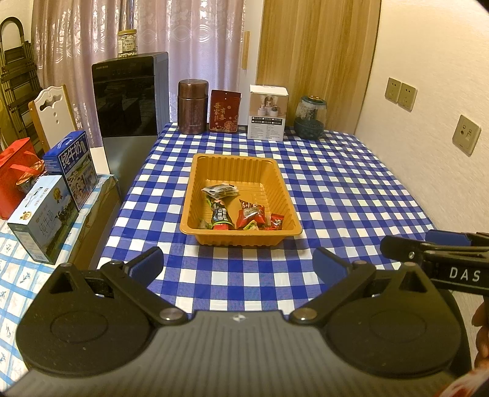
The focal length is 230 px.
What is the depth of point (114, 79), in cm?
80.9
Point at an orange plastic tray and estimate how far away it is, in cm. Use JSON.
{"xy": [257, 177], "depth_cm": 60.6}
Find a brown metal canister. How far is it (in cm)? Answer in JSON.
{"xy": [192, 90], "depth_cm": 72.8}
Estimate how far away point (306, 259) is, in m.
0.416
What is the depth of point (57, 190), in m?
0.644
